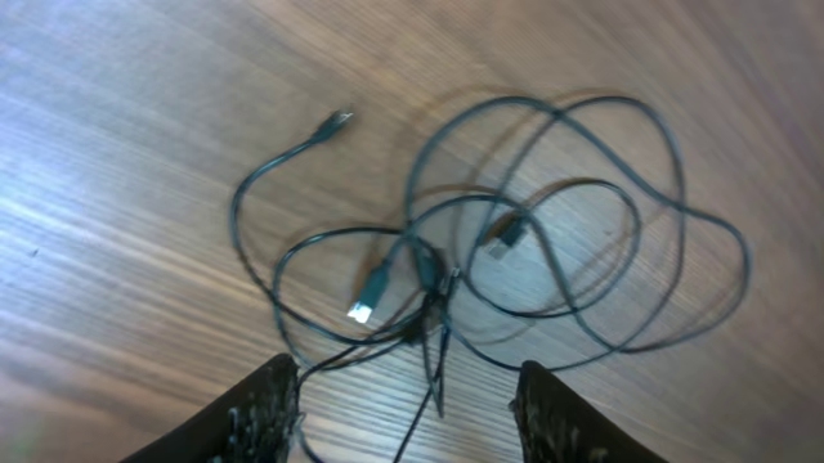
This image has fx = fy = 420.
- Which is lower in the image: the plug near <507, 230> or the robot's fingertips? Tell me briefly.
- The robot's fingertips are lower in the image.
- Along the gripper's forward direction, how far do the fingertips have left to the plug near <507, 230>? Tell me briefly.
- Approximately 191 millimeters.
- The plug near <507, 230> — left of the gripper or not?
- no
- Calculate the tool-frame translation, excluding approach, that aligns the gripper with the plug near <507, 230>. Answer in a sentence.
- Move the gripper 66 millimeters to the right and 54 millimeters down.
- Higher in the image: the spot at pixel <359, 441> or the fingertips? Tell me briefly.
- In the image, the fingertips appear higher than the spot at pixel <359, 441>.
